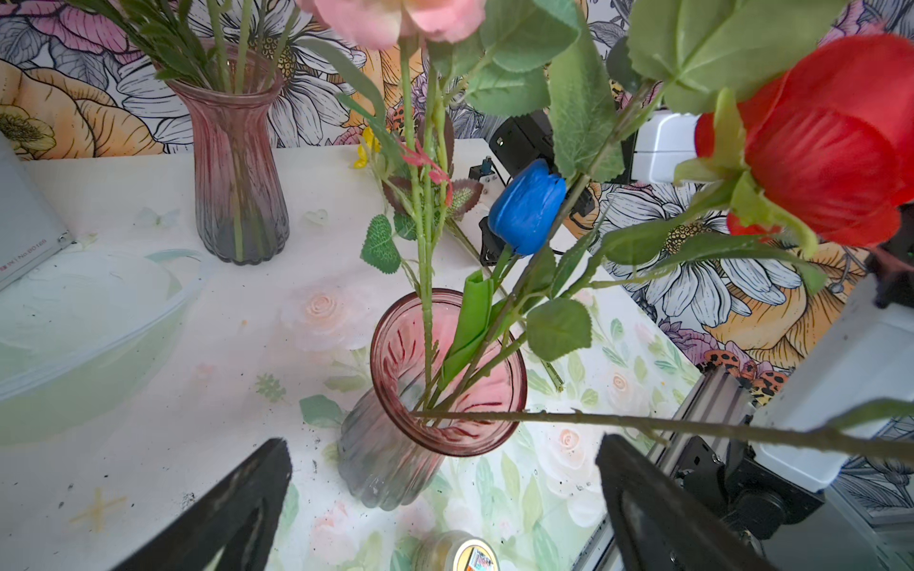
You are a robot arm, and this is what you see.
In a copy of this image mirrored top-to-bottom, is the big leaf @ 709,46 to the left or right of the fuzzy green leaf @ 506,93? right
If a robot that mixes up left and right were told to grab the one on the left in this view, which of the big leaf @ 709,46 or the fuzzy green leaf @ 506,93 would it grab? the big leaf
